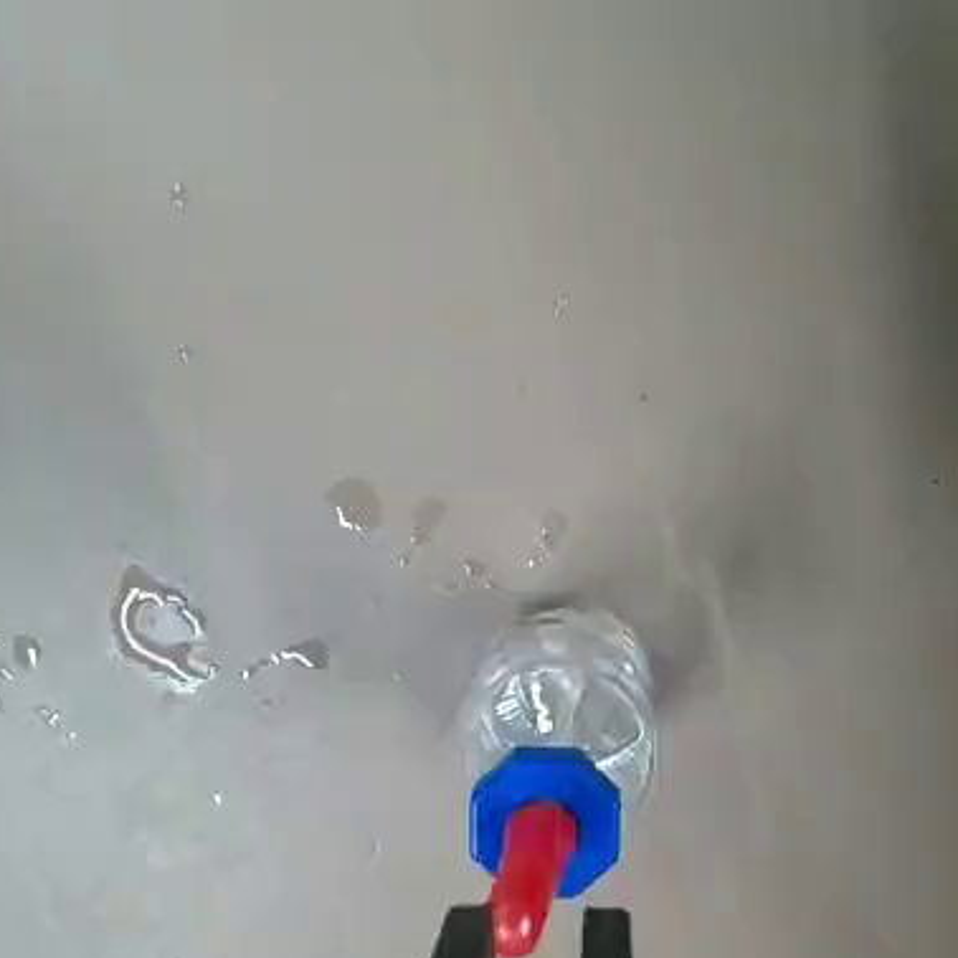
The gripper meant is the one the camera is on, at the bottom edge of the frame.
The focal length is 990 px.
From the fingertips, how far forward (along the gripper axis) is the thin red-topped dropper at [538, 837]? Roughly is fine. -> 0.05 m.
